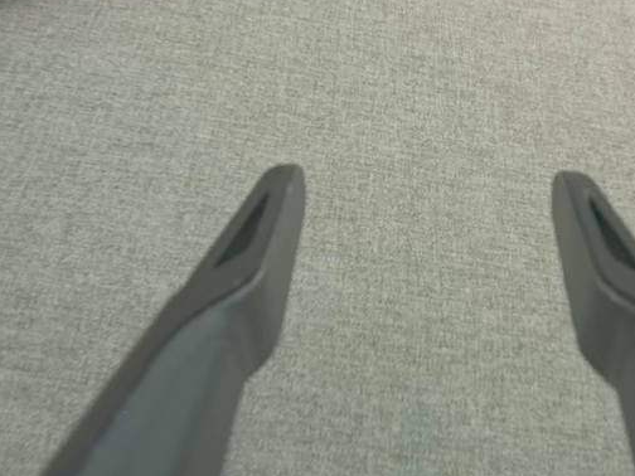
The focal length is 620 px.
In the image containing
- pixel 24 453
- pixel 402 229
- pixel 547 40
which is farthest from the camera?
pixel 547 40

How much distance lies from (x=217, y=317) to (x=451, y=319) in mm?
101

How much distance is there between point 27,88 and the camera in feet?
0.600

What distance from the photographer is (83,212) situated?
0.554 ft

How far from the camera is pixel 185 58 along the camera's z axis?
0.194 metres

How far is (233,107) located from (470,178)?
75mm

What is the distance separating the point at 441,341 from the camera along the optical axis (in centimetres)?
16.3

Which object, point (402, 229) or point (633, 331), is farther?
point (402, 229)

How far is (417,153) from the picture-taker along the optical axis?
0.610ft

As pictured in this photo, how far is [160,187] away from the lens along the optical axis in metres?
0.173

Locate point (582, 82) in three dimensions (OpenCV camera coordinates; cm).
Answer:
(9.6, -5.6, 20.6)

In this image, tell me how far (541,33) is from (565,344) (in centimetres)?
12.0

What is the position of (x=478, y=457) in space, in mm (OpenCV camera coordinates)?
(40, 54, 154)

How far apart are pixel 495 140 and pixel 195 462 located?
15.0 cm

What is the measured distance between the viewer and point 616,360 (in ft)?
0.249

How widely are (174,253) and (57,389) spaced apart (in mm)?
40

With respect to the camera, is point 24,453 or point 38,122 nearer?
point 24,453

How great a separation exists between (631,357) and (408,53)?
0.153 metres

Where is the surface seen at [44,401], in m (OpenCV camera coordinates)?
(-0.061, 0.036, 0.152)

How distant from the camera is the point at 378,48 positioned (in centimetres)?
20.4

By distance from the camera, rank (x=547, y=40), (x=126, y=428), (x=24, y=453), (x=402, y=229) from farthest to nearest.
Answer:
(x=547, y=40) > (x=402, y=229) > (x=24, y=453) > (x=126, y=428)

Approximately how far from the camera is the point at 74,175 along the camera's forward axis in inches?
6.80
